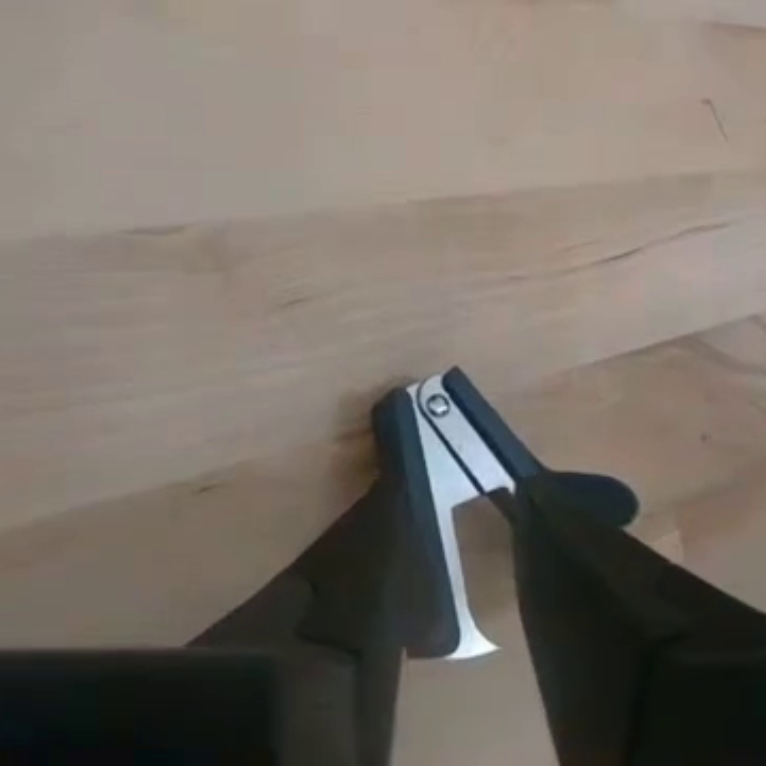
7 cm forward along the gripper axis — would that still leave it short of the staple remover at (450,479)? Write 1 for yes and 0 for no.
0
